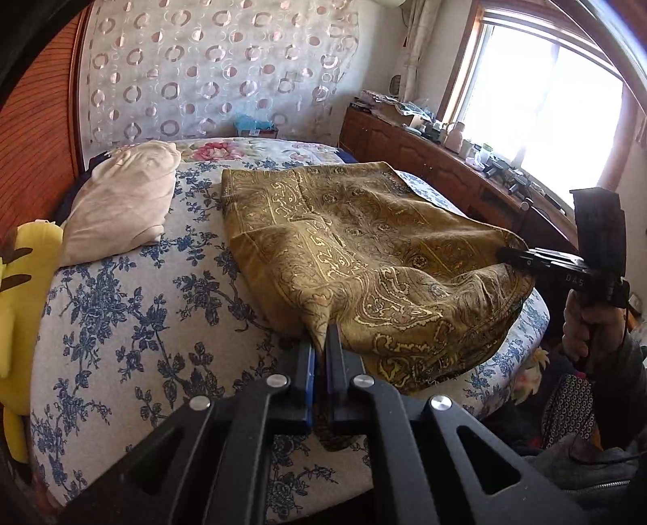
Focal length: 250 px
Operator: If you measured from the camera, would the surface at (133, 378) or the surface at (303, 59) be closer? Reply in plain English.
Robot: The surface at (133, 378), I think.
Operator: Where in the image do you see the gold-brown patterned garment, and how far from the camera (in cm)?
Robot: (364, 259), 22 centimeters
Operator: Compute the depth of the beige pillow in camera coordinates. Reply in plain English.
Robot: Close to 21 centimeters.
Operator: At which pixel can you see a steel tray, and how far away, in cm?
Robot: This photo doesn't show any steel tray.
Operator: distance between the surface at (193, 315) and the surface at (387, 299)? Reply in plain English.
Robot: My estimate is 14 centimeters.
Operator: Locate the bed and estimate the distance from the camera (cm).
Robot: (134, 307), 15 centimeters
Operator: Can you see a wooden cabinet?
Robot: Yes.
